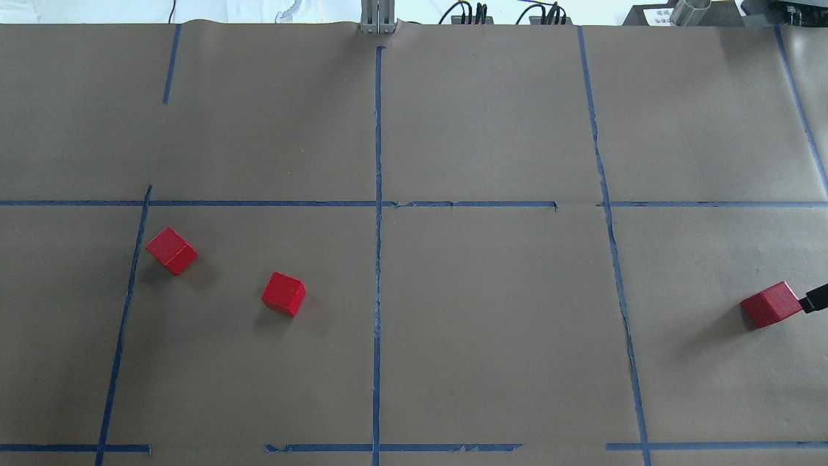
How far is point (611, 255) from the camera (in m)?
0.864
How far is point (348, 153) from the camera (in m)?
0.934
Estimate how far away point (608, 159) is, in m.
0.932
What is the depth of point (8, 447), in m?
0.751
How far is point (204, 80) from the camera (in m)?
0.982
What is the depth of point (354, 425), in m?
0.766
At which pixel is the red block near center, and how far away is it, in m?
(284, 293), 0.786 m
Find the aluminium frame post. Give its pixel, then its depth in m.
(377, 17), 0.993 m
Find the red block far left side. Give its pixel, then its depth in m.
(177, 255), 0.816 m
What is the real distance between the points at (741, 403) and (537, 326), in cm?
32.4
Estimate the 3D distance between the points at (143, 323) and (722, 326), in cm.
92.3
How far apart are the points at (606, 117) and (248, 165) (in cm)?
66.8
